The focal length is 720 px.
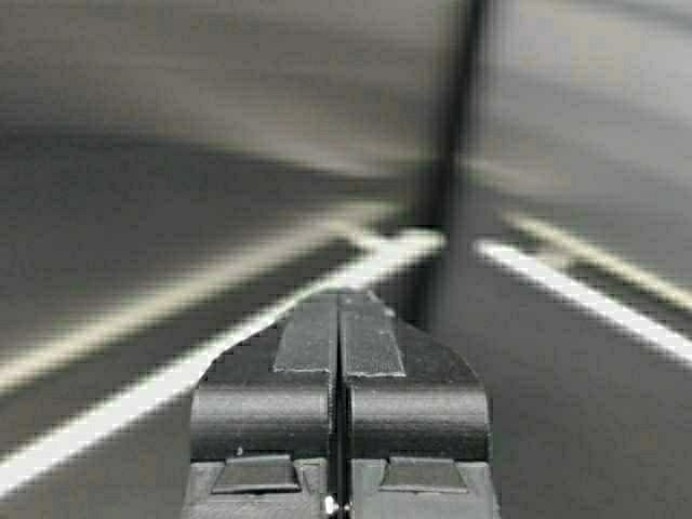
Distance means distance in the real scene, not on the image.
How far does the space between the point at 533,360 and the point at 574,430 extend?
12.2cm

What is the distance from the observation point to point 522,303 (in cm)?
104.7

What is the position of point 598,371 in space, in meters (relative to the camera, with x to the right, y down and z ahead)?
(0.348, 0.127, 1.004)

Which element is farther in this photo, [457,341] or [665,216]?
[457,341]

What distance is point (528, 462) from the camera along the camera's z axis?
3.792ft

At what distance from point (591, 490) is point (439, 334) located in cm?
33.1

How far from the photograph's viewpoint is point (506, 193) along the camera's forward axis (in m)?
0.973

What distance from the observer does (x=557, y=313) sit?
1.019 metres

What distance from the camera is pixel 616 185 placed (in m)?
0.893

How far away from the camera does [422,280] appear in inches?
44.58

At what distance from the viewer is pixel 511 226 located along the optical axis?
100.2cm

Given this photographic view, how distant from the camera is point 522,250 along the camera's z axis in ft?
3.278

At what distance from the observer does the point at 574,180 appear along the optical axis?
0.924 metres

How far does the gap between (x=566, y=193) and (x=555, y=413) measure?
34.9 cm

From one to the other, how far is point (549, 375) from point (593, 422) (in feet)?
0.296

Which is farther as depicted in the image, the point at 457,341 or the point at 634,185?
the point at 457,341

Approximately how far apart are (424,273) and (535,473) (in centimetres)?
36.7

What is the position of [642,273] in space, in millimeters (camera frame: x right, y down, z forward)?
(375, -9, 918)

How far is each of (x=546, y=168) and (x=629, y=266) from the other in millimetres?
165

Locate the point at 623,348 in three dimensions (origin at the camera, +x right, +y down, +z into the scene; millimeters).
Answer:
(372, 93, 976)
